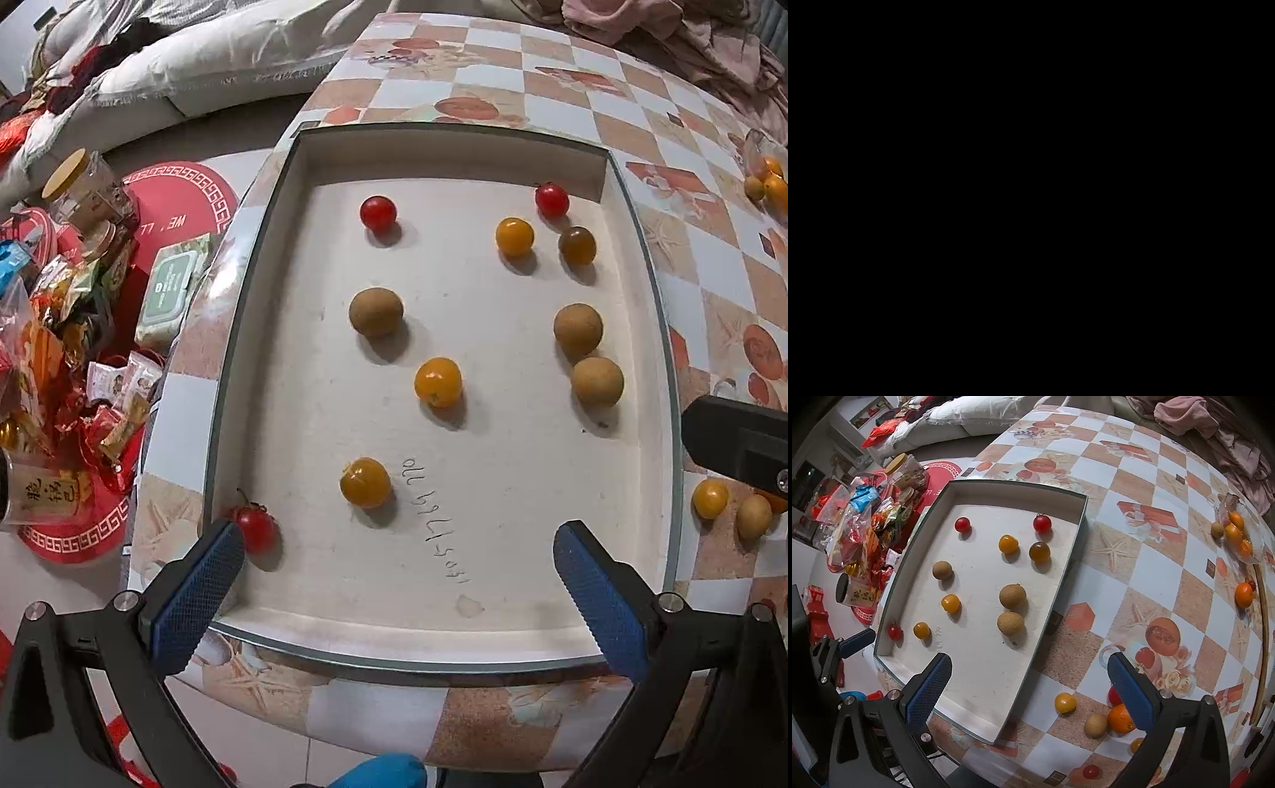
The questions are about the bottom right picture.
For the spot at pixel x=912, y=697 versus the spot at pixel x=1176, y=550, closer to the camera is the spot at pixel x=912, y=697.
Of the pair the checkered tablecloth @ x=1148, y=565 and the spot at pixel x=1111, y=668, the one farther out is the checkered tablecloth @ x=1148, y=565.
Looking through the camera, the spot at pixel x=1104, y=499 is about twenty-one centimetres away.
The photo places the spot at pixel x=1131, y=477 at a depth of twenty-one centimetres.
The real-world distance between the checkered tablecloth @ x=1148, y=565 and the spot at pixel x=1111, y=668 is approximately fifteen centimetres.
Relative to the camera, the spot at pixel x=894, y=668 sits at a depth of twenty centimetres.
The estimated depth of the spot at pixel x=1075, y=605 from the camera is nineteen centimetres.
